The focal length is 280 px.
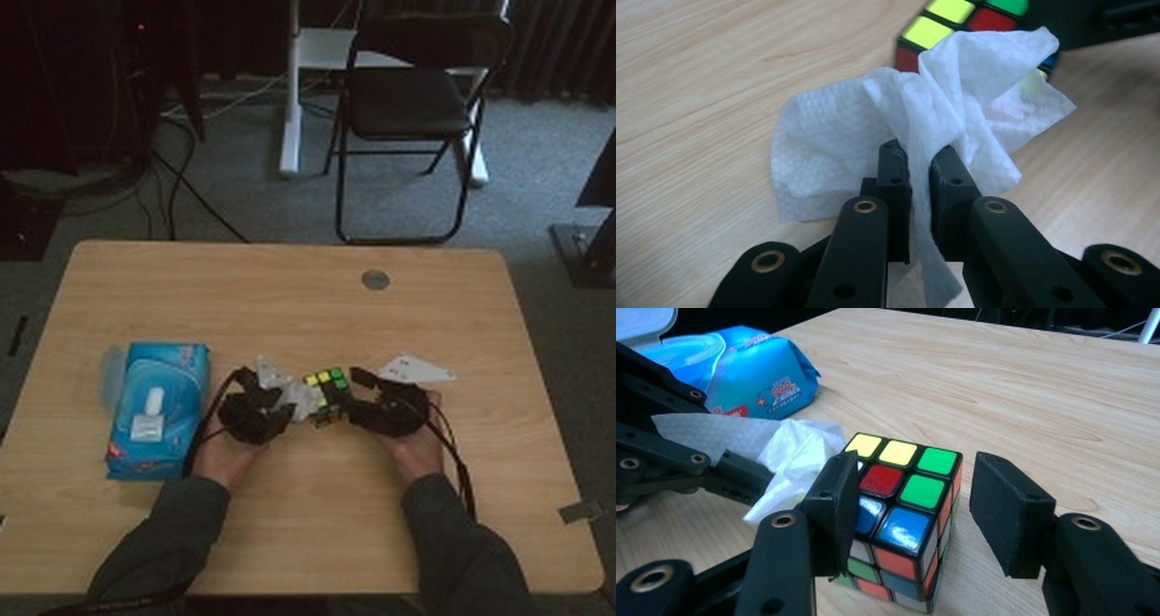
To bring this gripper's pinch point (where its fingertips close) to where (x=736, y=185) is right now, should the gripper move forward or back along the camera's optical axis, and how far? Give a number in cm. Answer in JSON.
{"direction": "forward", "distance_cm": 2.1}

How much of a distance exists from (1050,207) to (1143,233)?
0.144ft

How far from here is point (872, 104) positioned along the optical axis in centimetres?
9.1

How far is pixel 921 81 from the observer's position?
0.082 metres

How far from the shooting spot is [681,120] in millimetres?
149

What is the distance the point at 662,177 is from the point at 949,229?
0.140 metres

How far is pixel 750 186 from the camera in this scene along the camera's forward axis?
0.134 m

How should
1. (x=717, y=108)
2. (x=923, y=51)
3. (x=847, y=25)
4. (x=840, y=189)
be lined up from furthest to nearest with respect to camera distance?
(x=847, y=25) → (x=717, y=108) → (x=840, y=189) → (x=923, y=51)

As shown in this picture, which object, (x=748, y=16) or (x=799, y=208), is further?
(x=748, y=16)

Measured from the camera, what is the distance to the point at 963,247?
0.247ft

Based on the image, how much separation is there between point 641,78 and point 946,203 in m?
0.188

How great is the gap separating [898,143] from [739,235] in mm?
87

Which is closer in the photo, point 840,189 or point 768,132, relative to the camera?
point 840,189

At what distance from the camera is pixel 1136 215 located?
13.5cm

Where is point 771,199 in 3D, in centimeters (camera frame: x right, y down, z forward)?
(-5.5, 2.1, 13.1)

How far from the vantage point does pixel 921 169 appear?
8.3 cm

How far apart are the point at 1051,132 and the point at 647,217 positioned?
8.14 inches

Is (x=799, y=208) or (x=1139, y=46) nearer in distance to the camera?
(x=799, y=208)

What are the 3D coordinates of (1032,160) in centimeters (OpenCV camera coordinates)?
(7.6, 0.3, 14.6)

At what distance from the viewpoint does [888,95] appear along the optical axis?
0.282 feet

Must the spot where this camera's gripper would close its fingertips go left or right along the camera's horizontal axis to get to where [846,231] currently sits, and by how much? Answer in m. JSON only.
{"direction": "left", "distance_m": 0.019}

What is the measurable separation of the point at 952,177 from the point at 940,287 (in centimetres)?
2.8

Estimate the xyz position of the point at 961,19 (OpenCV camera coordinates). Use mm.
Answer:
(25, -46, 95)

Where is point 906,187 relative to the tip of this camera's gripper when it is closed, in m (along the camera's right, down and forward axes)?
(-0.004, 0.002, -0.036)

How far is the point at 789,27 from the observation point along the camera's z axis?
18.1 cm

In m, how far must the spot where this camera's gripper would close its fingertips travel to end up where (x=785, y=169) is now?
0.053

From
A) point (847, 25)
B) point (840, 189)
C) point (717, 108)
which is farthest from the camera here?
point (847, 25)
